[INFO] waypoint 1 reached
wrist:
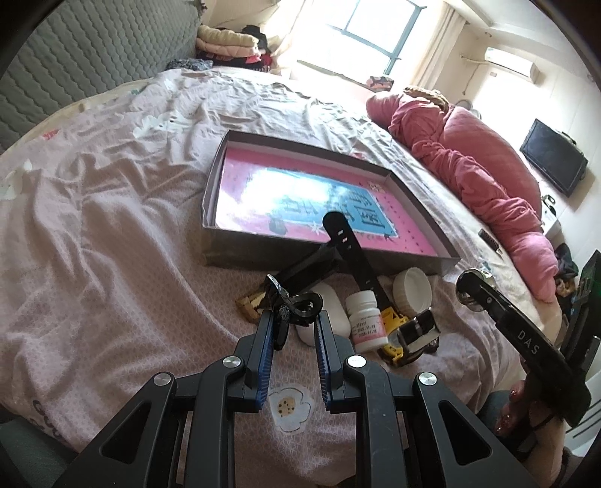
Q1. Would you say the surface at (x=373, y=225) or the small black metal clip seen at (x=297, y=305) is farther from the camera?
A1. The surface at (x=373, y=225).

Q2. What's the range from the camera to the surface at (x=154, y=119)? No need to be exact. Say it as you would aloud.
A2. Thirty-two centimetres.

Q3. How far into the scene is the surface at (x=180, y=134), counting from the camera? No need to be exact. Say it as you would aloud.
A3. Thirty-one centimetres.

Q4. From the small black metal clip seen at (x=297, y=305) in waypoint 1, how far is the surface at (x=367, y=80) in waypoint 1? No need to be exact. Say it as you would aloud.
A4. Three hundred eighteen centimetres.

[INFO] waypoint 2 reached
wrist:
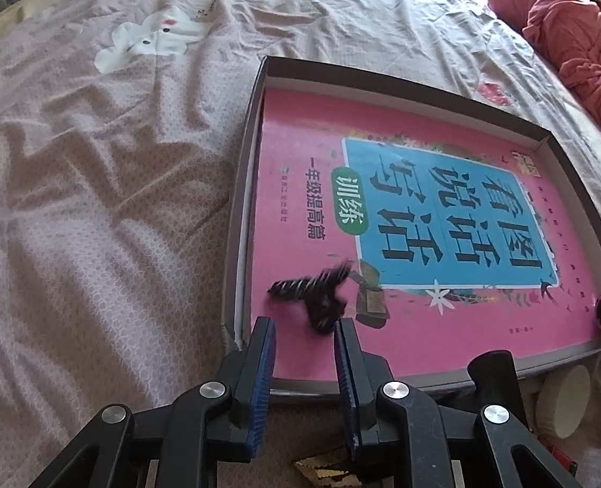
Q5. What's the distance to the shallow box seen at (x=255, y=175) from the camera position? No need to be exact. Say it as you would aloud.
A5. Nineteen centimetres.

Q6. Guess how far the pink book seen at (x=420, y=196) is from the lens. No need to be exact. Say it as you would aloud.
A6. Twenty-one centimetres.

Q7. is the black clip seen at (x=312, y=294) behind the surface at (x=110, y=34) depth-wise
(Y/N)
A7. N.

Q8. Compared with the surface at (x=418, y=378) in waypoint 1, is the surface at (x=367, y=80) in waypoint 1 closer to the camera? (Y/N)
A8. N.

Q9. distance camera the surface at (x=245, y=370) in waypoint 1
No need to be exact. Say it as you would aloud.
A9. Seven centimetres.

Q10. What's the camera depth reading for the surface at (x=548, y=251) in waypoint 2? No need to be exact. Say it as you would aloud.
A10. Twenty-one centimetres.

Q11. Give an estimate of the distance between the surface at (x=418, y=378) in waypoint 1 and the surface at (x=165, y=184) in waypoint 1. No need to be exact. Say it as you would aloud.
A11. Twenty-eight centimetres.

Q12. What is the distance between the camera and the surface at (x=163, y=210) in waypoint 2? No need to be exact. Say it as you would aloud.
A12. Seventeen centimetres.

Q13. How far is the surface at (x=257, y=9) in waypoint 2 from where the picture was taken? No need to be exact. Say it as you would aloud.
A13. Thirty-four centimetres.

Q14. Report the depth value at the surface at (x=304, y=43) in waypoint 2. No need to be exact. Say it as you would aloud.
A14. Thirty-one centimetres.

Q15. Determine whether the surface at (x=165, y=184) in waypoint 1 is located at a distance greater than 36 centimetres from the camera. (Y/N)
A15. N.

